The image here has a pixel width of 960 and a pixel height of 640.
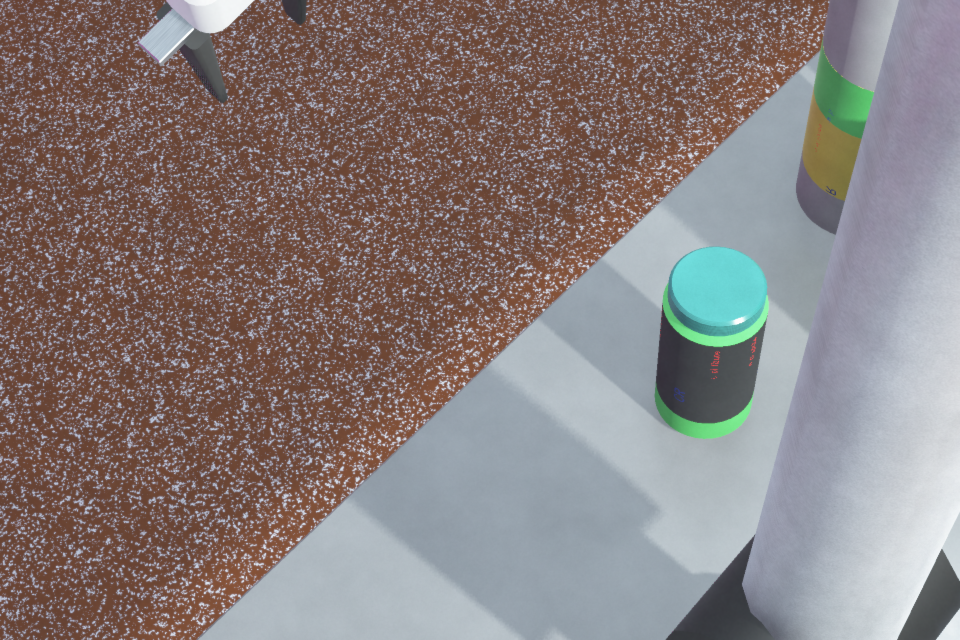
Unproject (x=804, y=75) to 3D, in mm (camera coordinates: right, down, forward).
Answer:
(252, -190, 1291)

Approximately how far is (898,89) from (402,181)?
1.975 metres

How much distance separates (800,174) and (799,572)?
51.8 cm

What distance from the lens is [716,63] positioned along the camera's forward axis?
256.1cm

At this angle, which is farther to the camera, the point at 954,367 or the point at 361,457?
the point at 361,457

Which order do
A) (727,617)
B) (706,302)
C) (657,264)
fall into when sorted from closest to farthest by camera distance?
1. (727,617)
2. (706,302)
3. (657,264)

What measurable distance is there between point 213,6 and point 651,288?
0.539 m

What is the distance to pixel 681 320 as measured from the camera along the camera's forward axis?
101.3 centimetres

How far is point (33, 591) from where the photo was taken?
210.4 cm

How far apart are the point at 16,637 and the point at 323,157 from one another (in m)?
0.838

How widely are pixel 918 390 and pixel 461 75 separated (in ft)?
6.646

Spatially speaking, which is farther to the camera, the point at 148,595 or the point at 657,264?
the point at 148,595

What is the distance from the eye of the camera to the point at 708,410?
107.5 centimetres

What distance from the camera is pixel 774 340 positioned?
115.4 centimetres

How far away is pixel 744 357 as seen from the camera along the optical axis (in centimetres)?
103.2

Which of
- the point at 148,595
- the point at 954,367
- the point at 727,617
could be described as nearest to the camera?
the point at 954,367

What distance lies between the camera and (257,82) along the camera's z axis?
2579 millimetres

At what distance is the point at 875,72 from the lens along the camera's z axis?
1.060 metres

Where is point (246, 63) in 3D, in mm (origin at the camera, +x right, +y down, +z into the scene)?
(-366, -402, 2602)

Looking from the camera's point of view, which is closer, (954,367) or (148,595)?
(954,367)

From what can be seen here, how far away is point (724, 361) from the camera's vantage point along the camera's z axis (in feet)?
3.371

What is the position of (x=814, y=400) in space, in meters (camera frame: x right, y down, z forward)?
(0.130, 0.031, 0.647)

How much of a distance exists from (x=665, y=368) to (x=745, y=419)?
0.269 ft
